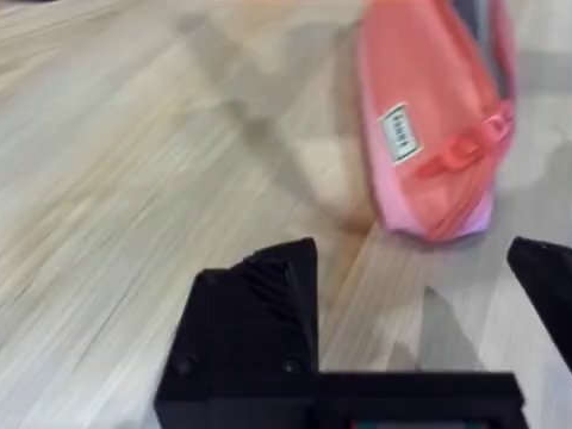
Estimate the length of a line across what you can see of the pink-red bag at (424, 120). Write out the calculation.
Actual size ~ 9.2 cm
Edge pixels: (365, 120), (514, 120)
Size in the image = 514 - 365 = 149 px
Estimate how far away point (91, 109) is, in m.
0.263
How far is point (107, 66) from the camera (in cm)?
28.1
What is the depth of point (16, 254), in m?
0.212
